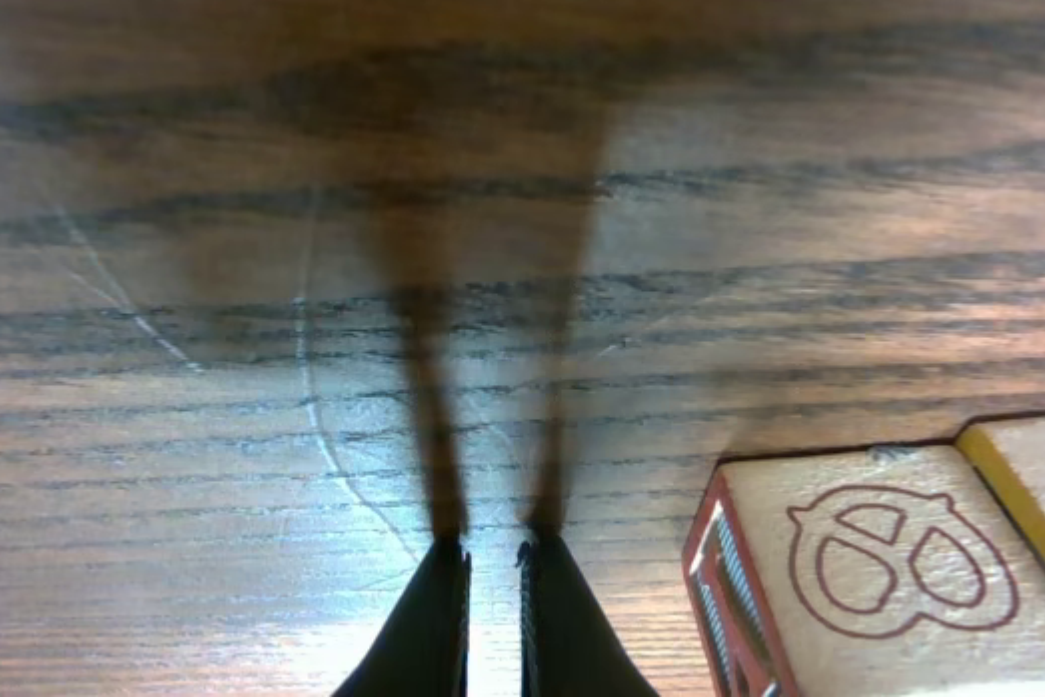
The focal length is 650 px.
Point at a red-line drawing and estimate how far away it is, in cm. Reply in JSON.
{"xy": [888, 526], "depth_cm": 7.4}
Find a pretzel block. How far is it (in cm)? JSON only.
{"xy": [870, 586], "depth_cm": 6.9}
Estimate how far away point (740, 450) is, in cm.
8.1
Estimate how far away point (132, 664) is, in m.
0.12
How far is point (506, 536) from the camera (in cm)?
9.3
